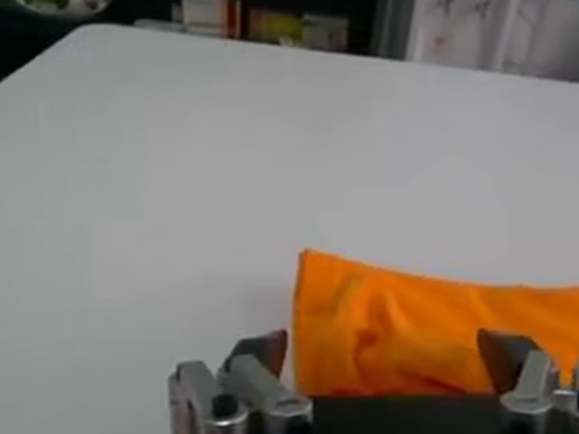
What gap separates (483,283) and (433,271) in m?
0.030

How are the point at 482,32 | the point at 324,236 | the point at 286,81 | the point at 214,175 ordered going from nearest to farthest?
the point at 324,236
the point at 214,175
the point at 286,81
the point at 482,32

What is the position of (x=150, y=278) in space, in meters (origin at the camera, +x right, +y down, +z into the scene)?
(-0.071, 0.032, 0.302)

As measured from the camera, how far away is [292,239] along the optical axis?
1.103ft

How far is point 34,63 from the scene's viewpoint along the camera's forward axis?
0.542 meters

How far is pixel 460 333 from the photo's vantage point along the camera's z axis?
0.265m

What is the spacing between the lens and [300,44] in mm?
1748

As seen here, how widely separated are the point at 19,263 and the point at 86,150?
12.7 cm

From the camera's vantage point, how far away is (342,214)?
1.191ft

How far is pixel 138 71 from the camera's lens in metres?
0.550

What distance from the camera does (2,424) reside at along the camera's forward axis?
227mm

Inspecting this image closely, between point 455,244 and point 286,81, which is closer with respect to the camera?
point 455,244

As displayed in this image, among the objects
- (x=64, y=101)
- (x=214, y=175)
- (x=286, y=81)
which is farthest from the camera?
(x=286, y=81)

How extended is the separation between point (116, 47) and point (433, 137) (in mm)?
345

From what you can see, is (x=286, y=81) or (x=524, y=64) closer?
(x=286, y=81)

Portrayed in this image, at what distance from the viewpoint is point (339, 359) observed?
263mm

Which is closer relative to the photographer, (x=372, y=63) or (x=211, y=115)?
(x=211, y=115)

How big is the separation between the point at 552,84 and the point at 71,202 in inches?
21.56

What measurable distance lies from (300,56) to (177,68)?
0.468ft

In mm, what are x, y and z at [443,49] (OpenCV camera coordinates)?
(449, -488, 1561)

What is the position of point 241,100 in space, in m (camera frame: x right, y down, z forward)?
(-0.042, -0.106, 0.511)

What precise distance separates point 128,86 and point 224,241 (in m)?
0.248

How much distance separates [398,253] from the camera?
33.2cm
